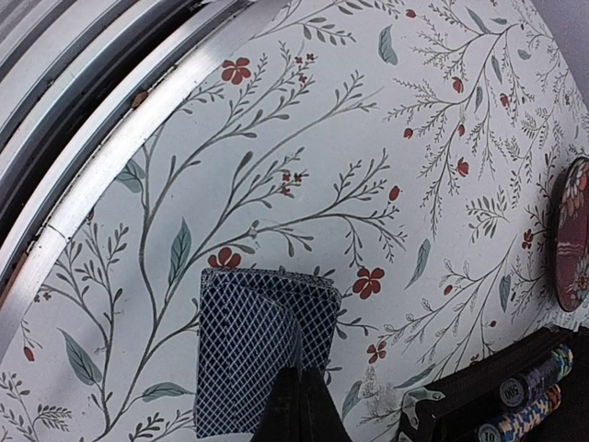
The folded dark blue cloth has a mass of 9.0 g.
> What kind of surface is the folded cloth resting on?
A white surface with a botanical print
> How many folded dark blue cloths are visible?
One
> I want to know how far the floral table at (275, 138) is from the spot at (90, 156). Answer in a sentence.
That's roughly 3.5 in.
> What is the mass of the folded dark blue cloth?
9.0 g
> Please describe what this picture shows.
A folded dark blue cloth with a light crisscross pattern lies on a white surface printed with flowers and leaves, with a round reddish object at the right and metal tracks at the upper left.
